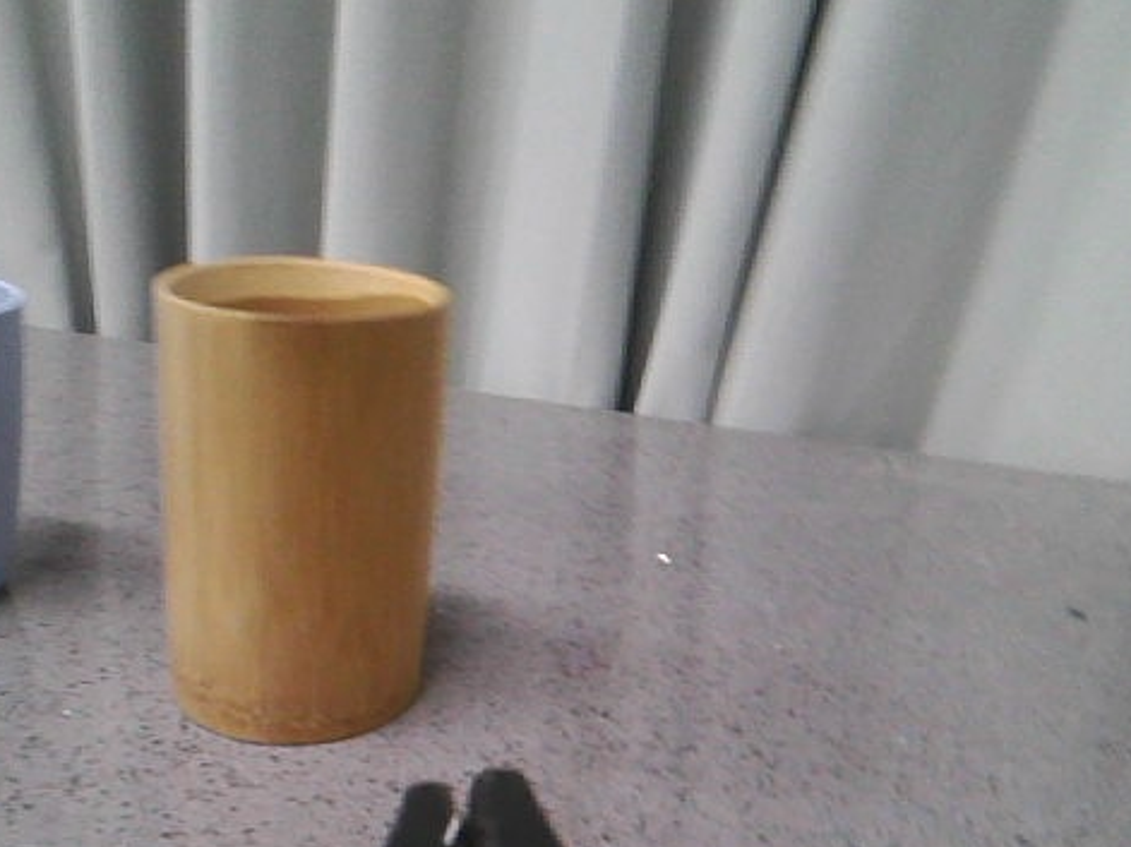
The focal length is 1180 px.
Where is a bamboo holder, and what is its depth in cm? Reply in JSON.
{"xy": [303, 365], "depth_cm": 29.9}
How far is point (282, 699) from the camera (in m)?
0.34
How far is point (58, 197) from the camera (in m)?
0.75
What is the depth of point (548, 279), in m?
0.67
